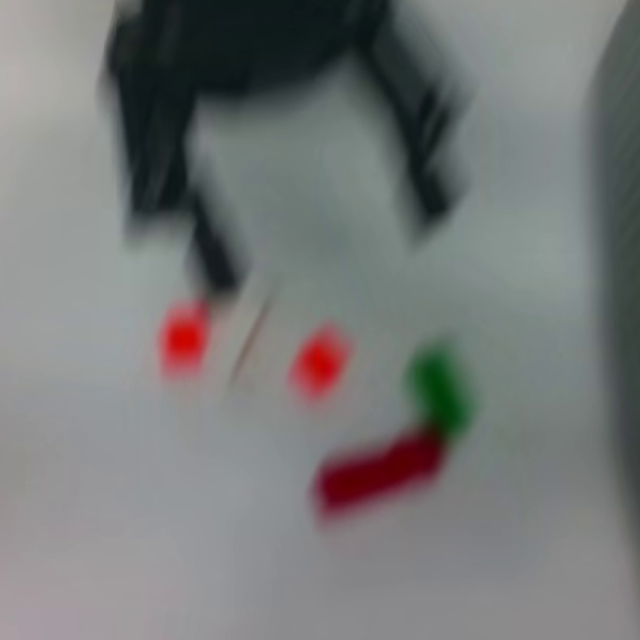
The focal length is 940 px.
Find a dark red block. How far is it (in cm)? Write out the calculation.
Pixel: (354, 479)
Edge pixels: (316, 493), (443, 450)
Apparent size = √((443 - 316)² + (493 - 450)²) = 134 px
Real size ≈ 5.4 cm
Distance from the camera = focal length · real size / apparent size = 940 · 5.4 / 134 = 37.9 cm
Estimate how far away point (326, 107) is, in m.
0.446
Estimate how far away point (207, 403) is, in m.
0.376
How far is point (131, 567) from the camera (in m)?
0.346
